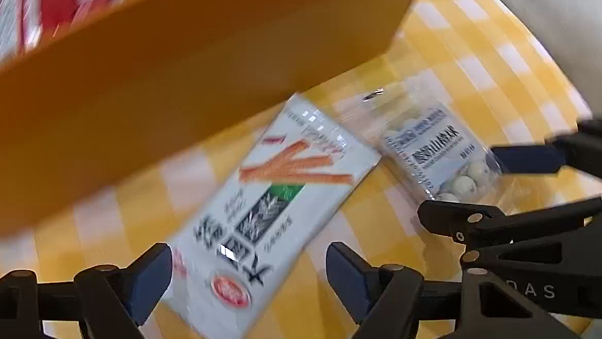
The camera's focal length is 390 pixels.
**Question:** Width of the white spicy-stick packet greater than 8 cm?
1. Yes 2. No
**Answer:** 2

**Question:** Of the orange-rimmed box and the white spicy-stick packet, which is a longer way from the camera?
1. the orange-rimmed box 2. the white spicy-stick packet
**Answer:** 2

